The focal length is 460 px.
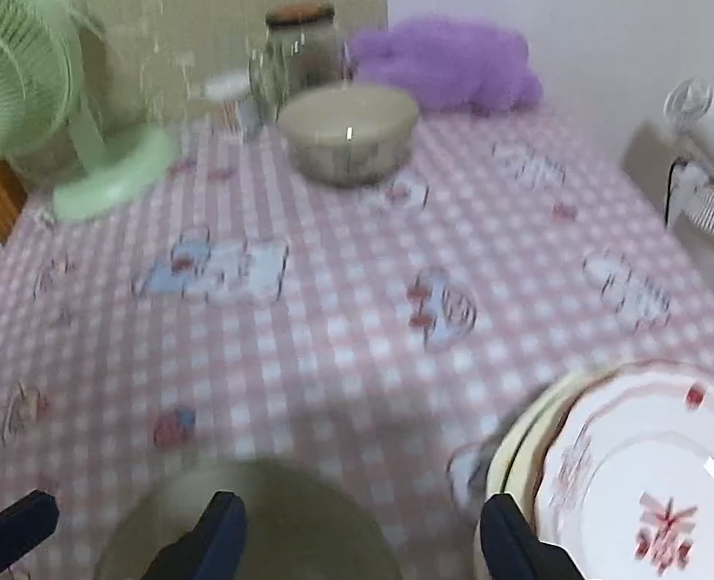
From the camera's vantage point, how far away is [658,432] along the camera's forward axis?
0.676 ft

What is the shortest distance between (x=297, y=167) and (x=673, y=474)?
1.345ft

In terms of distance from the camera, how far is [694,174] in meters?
0.536

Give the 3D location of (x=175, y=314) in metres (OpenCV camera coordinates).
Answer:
(-0.138, 0.014, 0.332)

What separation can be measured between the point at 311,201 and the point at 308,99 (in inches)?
4.17

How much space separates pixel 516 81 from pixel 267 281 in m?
0.383

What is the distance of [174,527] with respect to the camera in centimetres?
15.2

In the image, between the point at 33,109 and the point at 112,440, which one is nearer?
the point at 112,440

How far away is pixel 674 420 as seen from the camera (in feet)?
0.670

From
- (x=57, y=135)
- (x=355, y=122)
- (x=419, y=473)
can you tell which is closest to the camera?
(x=419, y=473)

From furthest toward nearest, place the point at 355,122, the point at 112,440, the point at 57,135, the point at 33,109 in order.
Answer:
the point at 57,135, the point at 355,122, the point at 33,109, the point at 112,440

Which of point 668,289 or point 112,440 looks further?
point 668,289

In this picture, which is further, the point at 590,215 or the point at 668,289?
the point at 590,215

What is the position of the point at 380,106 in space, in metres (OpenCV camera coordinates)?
(0.022, -0.177, 0.418)

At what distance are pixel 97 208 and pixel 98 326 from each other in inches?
6.93

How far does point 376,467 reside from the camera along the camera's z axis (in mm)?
242

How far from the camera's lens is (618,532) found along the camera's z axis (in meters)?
0.179

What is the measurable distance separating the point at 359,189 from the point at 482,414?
0.239 metres

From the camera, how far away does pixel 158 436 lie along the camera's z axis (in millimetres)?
264

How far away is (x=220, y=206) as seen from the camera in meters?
0.420

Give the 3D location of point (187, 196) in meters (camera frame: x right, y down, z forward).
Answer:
(-0.169, -0.100, 0.438)

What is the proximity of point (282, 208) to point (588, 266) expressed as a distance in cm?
26.4

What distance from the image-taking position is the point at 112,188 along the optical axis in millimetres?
444
